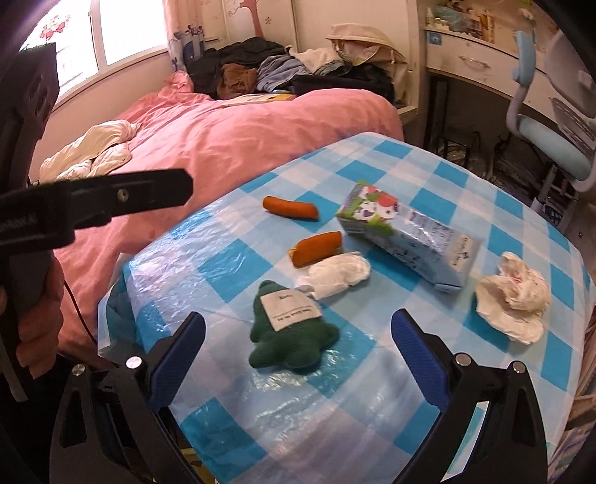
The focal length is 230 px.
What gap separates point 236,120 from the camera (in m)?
0.389

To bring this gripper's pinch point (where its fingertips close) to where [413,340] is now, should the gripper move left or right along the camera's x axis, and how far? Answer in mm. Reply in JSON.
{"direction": "right", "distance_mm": 50}

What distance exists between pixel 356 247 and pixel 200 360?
6.76 inches

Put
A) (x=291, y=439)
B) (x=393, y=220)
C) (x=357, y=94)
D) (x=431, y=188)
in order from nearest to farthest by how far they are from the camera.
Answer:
(x=291, y=439) < (x=393, y=220) < (x=431, y=188) < (x=357, y=94)

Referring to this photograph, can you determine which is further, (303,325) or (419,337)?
(303,325)

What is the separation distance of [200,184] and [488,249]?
1.236 ft

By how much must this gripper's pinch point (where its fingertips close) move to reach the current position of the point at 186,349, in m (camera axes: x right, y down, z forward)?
(-0.050, 0.007, -0.044)

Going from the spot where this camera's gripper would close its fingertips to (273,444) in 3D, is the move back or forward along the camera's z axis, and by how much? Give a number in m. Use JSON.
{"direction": "back", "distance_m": 0.022}

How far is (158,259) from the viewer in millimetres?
225

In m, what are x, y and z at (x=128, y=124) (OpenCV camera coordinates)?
(-0.673, -0.501, 0.620)

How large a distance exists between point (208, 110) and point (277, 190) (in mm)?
528

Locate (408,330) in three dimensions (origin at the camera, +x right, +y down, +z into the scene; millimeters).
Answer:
(51, 37, 92)

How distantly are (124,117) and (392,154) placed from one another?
1.214 metres

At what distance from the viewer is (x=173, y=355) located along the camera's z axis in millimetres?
74

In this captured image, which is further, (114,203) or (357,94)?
(357,94)

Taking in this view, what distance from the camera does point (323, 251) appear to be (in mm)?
204

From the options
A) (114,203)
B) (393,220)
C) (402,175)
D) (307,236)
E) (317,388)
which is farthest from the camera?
(402,175)

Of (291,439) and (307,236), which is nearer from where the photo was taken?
(291,439)

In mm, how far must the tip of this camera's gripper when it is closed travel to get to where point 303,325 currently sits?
19

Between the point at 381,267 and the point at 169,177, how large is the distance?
0.180m

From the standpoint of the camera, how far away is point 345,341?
157 millimetres

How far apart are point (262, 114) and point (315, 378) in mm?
447

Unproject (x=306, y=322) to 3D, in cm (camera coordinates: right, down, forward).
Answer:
(0.5, 4.8, 14.5)

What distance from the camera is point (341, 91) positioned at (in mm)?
509

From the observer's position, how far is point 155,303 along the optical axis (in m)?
0.186

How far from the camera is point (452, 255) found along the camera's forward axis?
14.0 centimetres

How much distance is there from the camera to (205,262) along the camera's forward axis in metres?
0.218
